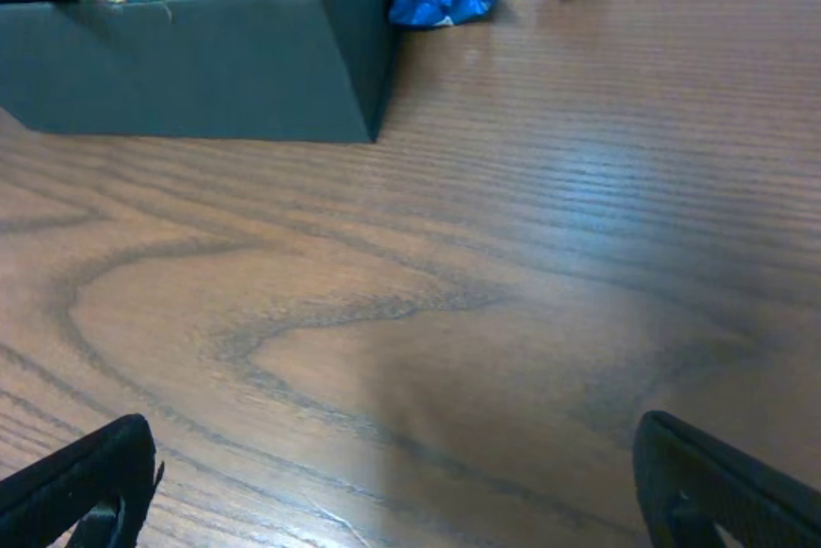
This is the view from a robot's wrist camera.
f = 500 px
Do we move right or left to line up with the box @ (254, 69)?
Left.
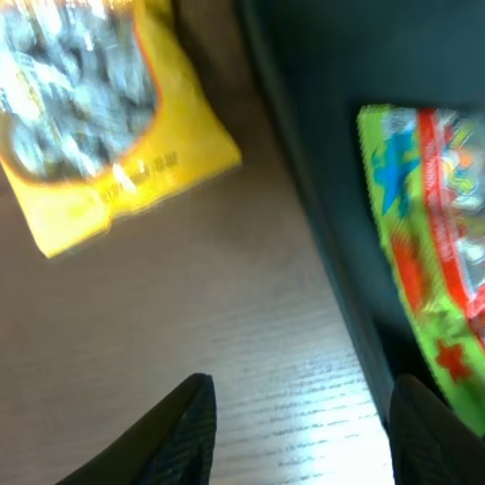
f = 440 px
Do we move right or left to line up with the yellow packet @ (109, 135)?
Left.
